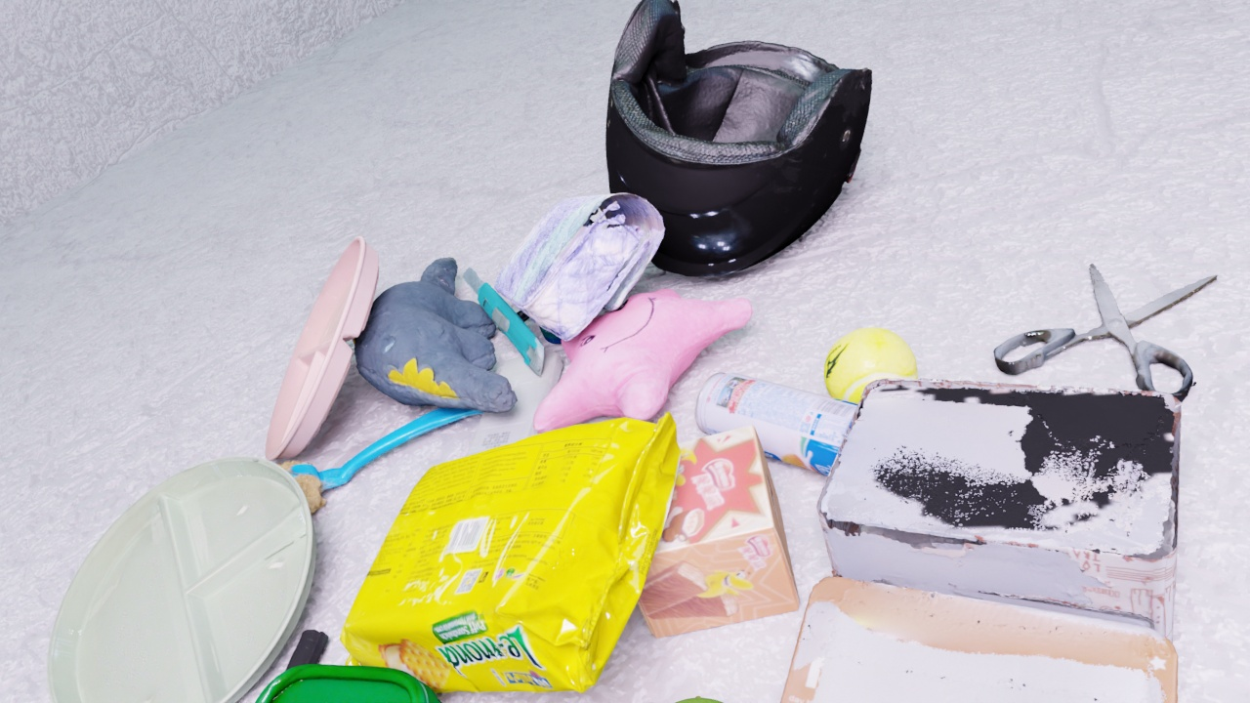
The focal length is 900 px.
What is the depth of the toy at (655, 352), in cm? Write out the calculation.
Edges: (539, 433), (730, 299)
Physical span parallel to the image plane ≈ 19.7 cm
Span in pixels = √((730 - 539)² + (433 - 299)²) = 233 px
Depth = focal length × physical span / span in pixels = 900 × 19.7 / 233 = 76.1 cm
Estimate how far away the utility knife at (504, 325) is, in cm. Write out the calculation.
Edges: (466, 269), (543, 367)
Physical span parallel to the image plane ≈ 12.0 cm
Span in pixels = √((543 - 466)² + (367 - 269)²) = 125 px
Depth = focal length × physical span / span in pixels = 900 × 12.0 / 125 = 86.4 cm
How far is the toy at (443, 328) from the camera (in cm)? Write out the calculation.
Edges: (354, 348), (494, 348)
Physical span parallel to the image plane ≈ 13.6 cm
Span in pixels = 494 - 354 = 140 px
Depth = focal length × physical span / span in pixels = 900 × 13.6 / 140 = 87.4 cm
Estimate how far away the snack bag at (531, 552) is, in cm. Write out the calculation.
Edges: (350, 657), (670, 415)
Physical span parallel to the image plane ≈ 24.7 cm
Span in pixels = √((670 - 350)² + (657 - 415)²) = 401 px
Depth = focal length × physical span / span in pixels = 900 × 24.7 / 401 = 55.4 cm
